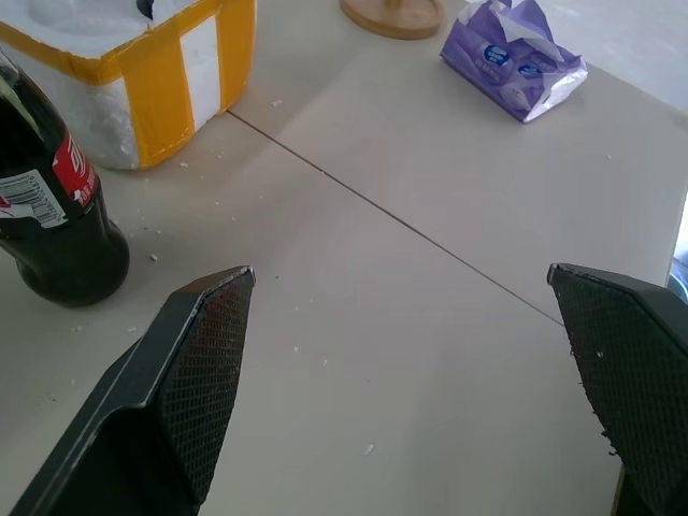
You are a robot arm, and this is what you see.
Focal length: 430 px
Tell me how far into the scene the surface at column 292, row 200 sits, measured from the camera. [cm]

From the viewpoint of this photo, the surface at column 292, row 200 is 33.6 centimeters away.

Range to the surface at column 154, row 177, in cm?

The surface at column 154, row 177 lies at roughly 31.6 centimeters from the camera.

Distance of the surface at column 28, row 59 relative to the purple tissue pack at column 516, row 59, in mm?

The distance of the purple tissue pack at column 516, row 59 from the surface at column 28, row 59 is about 405 millimeters.

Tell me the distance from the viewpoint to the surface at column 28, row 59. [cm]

Relative to the camera, the surface at column 28, row 59 sits at a depth of 22.8 centimeters.

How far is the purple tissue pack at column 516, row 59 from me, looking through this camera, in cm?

The z-distance from the camera to the purple tissue pack at column 516, row 59 is 41.8 centimeters.

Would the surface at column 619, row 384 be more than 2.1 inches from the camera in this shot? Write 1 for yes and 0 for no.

1

